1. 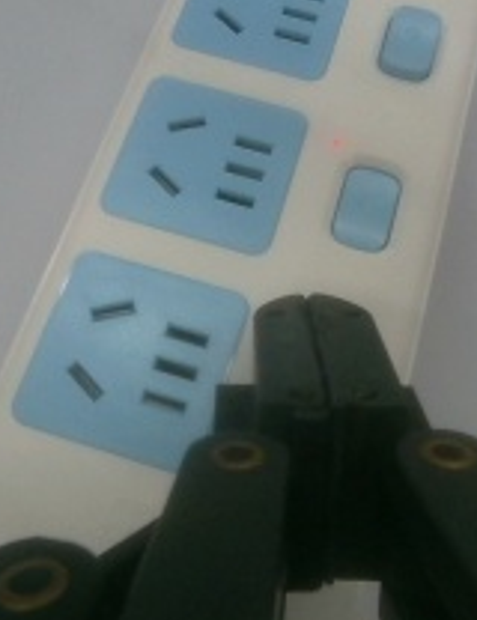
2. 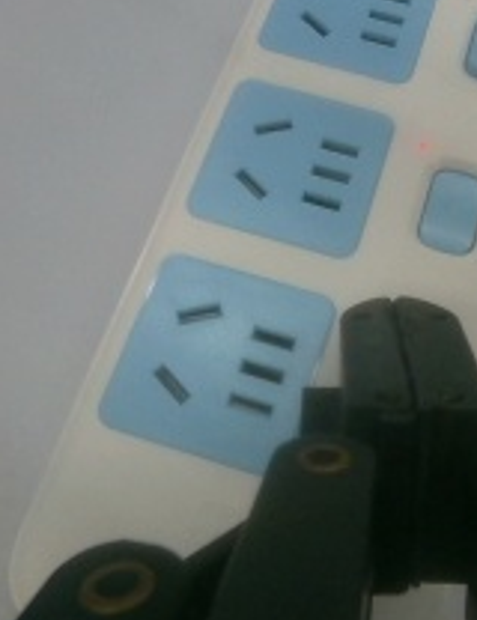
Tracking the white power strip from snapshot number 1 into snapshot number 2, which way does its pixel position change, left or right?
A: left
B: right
B
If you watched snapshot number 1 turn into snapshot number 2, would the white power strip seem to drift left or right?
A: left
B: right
B
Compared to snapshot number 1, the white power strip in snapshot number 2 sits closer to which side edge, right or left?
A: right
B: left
A
